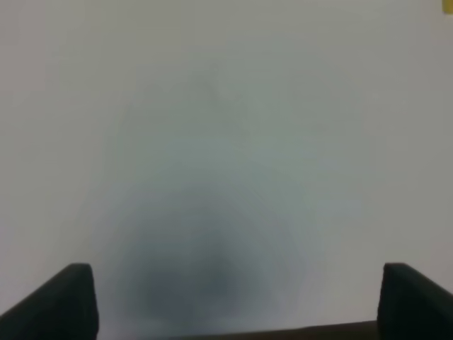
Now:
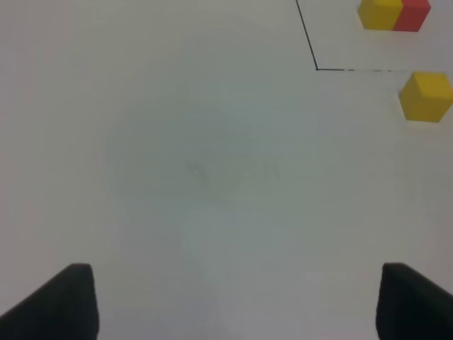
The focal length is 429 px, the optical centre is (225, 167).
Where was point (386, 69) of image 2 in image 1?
out of view
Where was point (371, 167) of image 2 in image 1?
[387, 81]
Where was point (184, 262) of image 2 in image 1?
[188, 196]
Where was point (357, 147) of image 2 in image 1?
[375, 56]
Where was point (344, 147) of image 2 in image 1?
[360, 57]
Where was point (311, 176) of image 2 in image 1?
[321, 95]
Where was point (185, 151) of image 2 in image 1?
[182, 68]
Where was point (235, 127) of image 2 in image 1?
[238, 34]
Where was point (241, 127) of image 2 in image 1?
[244, 35]
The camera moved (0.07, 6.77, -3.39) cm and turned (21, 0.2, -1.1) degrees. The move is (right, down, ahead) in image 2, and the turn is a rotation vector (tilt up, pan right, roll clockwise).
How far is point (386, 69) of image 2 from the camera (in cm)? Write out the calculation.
In image 1: out of view, so can't triangulate
Estimated depth ~ 48.9 cm
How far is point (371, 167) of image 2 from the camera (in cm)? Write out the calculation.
In image 1: (387, 81)
Lens distortion: small
With the camera's turn undone = (387, 81) rotated by (-21, -0.2, 1.1) degrees = (385, 243)
Shift in y = 243 - 167 = 76 px
Pixels from centre = 243 - 167 = 76 px
Depth = (focal length * move down - pixels from centre * move ahead) / shift = (429 * 6.77 - 76 * (-3.39)) / 76 = (2904.33 - (-257.64)) / 76 = 3161.97 / 76 = 41.6 cm
